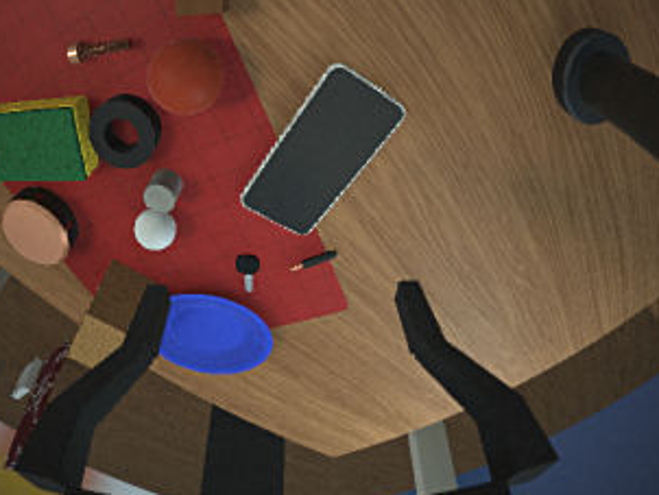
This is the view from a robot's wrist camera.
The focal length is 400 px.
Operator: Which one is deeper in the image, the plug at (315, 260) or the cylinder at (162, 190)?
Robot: The plug is the farther one.
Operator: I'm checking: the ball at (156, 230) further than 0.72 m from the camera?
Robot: No
